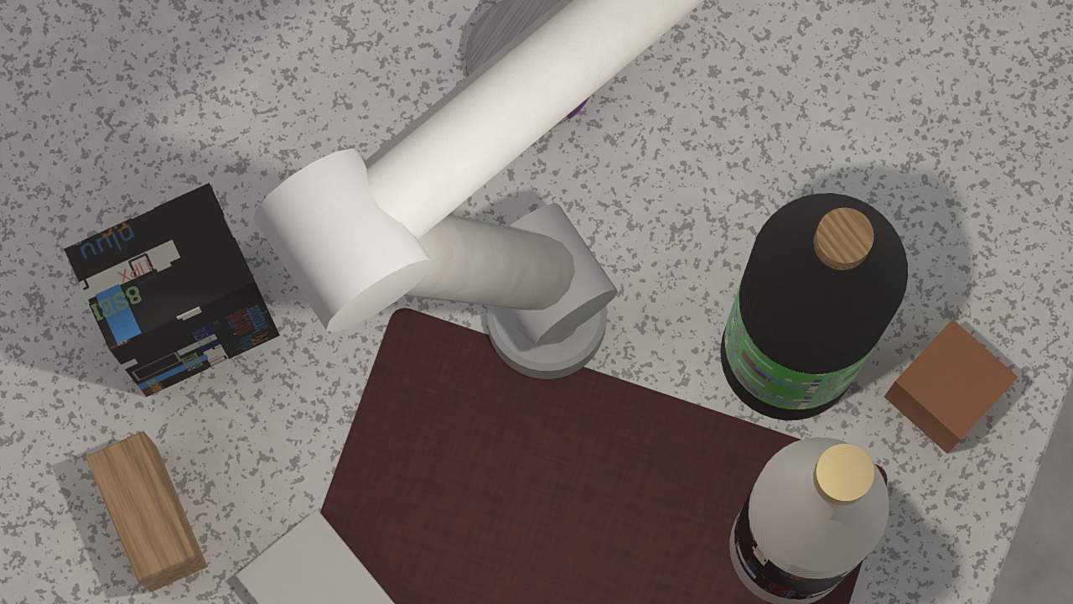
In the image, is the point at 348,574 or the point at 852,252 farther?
the point at 348,574

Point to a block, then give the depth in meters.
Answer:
(146,512), 1.603 meters

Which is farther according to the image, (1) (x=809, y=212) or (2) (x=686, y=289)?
(2) (x=686, y=289)

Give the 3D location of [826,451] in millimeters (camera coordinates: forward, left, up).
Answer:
(1364, -151, -78)

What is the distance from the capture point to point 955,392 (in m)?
1.623

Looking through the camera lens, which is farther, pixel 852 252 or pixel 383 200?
pixel 852 252

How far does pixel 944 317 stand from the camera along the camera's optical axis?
1.689m

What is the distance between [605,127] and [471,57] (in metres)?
0.100

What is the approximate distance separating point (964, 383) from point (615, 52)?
0.478 metres

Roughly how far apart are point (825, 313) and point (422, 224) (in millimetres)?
306

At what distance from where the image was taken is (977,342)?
1.630 metres

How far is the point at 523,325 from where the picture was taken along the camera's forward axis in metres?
1.621

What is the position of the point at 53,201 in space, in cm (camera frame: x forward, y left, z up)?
(170.5, 31.4, 6.5)

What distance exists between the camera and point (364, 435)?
5.481ft

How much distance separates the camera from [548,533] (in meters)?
1.657

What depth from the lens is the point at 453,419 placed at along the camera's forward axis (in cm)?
167.3

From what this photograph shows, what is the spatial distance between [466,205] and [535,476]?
0.184 m

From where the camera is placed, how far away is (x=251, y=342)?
5.471ft
